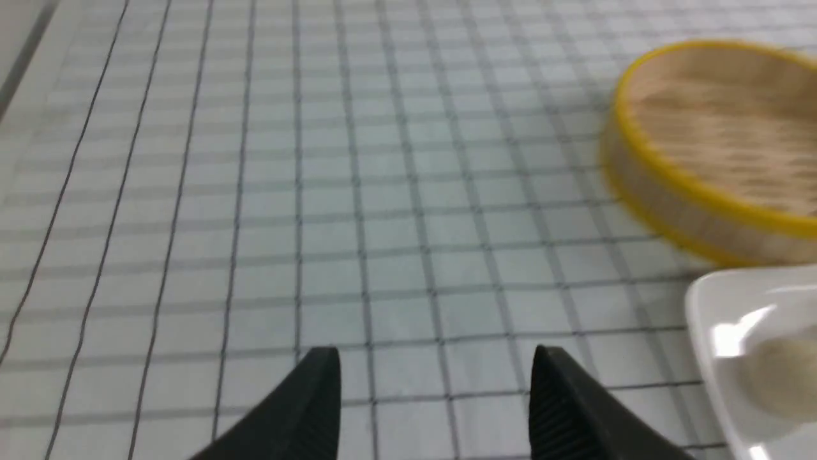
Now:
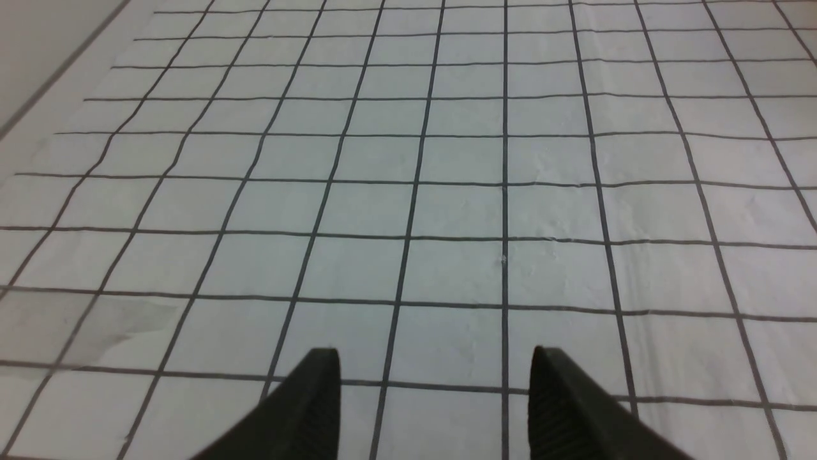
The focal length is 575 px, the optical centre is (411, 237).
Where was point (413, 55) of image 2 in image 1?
[280, 204]
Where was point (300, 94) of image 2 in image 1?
[180, 258]
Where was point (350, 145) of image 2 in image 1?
[231, 317]
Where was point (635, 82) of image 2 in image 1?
[464, 229]
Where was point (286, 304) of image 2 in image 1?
out of view
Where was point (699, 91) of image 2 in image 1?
[511, 238]
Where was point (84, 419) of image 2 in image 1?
out of view
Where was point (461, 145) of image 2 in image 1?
[326, 311]
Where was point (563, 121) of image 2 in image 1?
[408, 277]
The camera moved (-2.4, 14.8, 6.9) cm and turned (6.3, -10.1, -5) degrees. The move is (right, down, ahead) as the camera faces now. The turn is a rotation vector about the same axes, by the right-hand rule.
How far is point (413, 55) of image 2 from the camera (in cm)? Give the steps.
In image 1: (280, 204)
Lens distortion: small
Corrected for the turn = (280, 204) rotated by (-6.3, 10.1, 5) degrees = (384, 261)
Shift in y = 261 − 55 = 206 px
Pixels from centre = 261 − 237 = 24 px
Depth = (focal length × move down − pixels from centre × move ahead) / shift = (575 × 14.8 − 24 × 6.9) / 206 = (8510 − 165.6) / 206 = 8344.4 / 206 = 40.5 cm
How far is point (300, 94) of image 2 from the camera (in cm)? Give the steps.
In image 1: (180, 258)
Lens distortion: small
Corrected for the turn = (180, 258) rotated by (-6.3, 10.1, 5) degrees = (286, 304)
Shift in y = 304 − 94 = 210 px
Pixels from centre = 304 − 237 = 67 px
Depth = (focal length × move down − pixels from centre × move ahead) / shift = (575 × 14.8 − 67 × 6.9) / 210 = (8510 − 462.3) / 210 = 8047.7 / 210 = 38.3 cm
